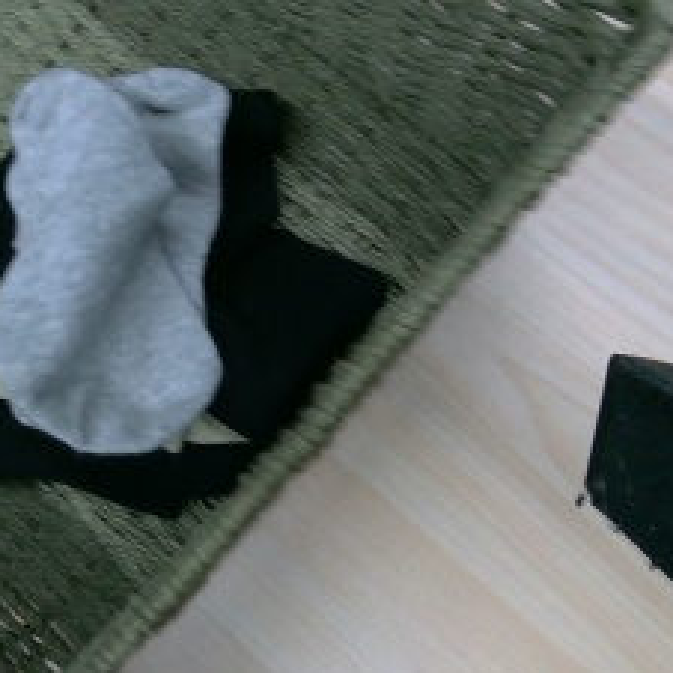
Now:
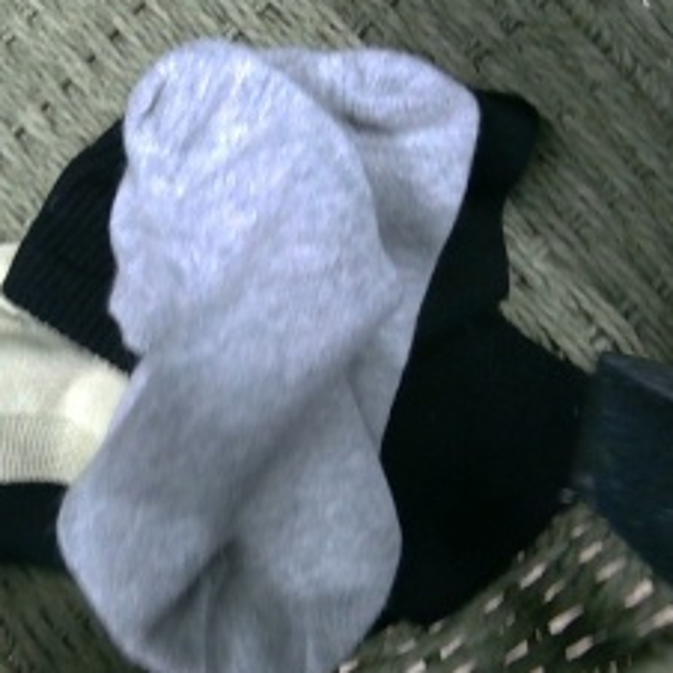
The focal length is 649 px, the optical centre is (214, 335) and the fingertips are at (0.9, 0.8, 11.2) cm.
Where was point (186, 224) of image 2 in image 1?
[44, 167]
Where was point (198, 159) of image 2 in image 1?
[48, 132]
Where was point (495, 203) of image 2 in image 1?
[264, 156]
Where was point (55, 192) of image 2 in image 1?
out of view
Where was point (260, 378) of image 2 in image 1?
[84, 229]
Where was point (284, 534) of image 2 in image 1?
[140, 372]
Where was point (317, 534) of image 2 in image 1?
[163, 370]
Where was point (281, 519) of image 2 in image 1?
[137, 363]
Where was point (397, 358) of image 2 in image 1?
[202, 250]
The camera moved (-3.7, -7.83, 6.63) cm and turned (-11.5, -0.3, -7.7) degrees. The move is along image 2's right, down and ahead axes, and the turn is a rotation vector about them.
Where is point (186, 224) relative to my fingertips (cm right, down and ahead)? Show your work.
In image 1: (44, 167)
Lens distortion: small
With the camera's turn undone = (44, 167) rotated by (11.5, 0.3, 7.7) degrees = (69, -5)
Parallax in y = -5 − 224 = -229 px
Pixels from centre = -5 − 335 = -340 px
Depth = (focal length × move down − pixels from centre × move ahead) / parallax = (649 × (-7.83) − (-340) × 6.63) / (-229) = (-5081.67 − (-2254.2)) / (-229) = -2827.47 / (-229) = 12.3 cm
Right of the camera = (x − centre x) × depth / focal length = (186 − 214) × 12.3 / 649 = -0.5 cm
Down from the camera = (y − centre y) × depth / focal length = (224 − 335) × 12.3 / 649 = -2.1 cm
Offset = (right, down, depth) − fingertips = (-0.5, -2.1, 12.3) − (0.9, 0.8, 11.2) = (-1.4, -2.9, 1.1) cm
Is that point where the fingertips would close? no
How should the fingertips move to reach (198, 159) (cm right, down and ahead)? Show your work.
In image 1: (48, 132)
Lens distortion: small
With the camera's turn undone = (48, 132) rotated by (11.5, 0.3, 7.7) degrees = (77, -45)
Parallax in y = -45 − 159 = -204 px
Pixels from centre = -45 − 335 = -380 px
Depth = (focal length × move down − pixels from centre × move ahead) / parallax = (649 × (-7.83) − (-380) × 6.63) / (-204) = (-5081.67 − (-2519.4)) / (-204) = -2562.27 / (-204) = 12.6 cm
Right of the camera = (x − centre x) × depth / focal length = (198 − 214) × 12.6 / 649 = -0.3 cm
Down from the camera = (y − centre y) × depth / focal length = (159 − 335) × 12.6 / 649 = -3.4 cm
Offset = (right, down, depth) − fingertips = (-0.3, -3.4, 12.6) − (0.9, 0.8, 11.2) = (-1.2, -4.2, 1.4) cm
Is that point where the fingertips would close? no
